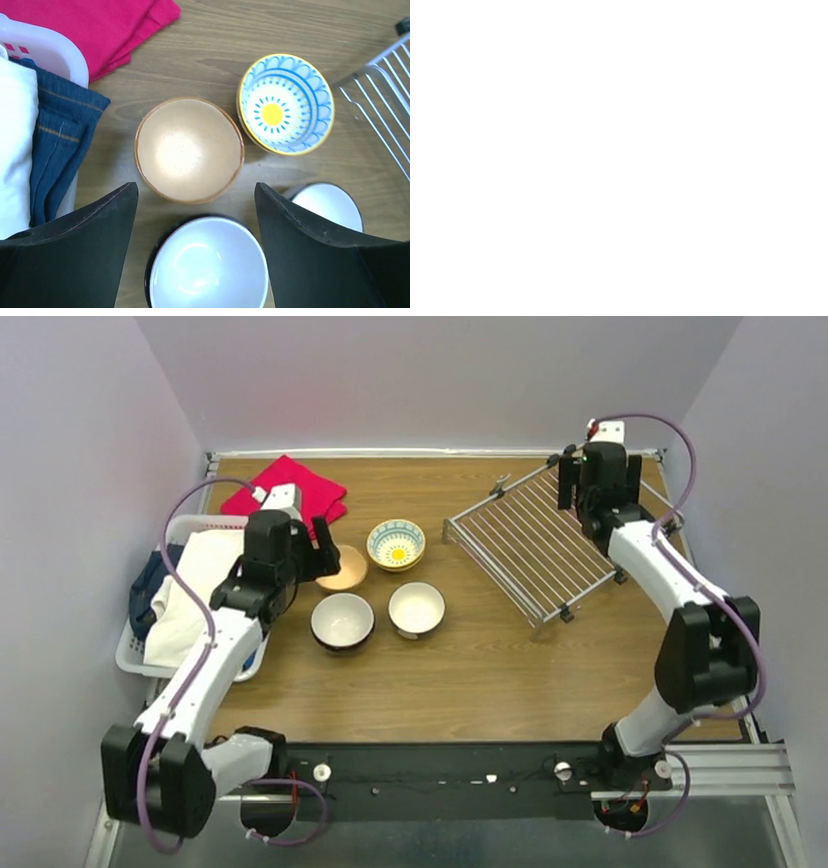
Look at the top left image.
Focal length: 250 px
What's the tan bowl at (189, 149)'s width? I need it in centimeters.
Approx. 11.3 cm

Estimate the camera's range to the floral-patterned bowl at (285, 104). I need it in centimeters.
Approx. 33.9 cm

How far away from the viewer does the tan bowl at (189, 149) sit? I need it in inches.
Approx. 12.3 in

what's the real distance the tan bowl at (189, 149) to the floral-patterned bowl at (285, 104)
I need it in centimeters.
Approx. 14.5 cm

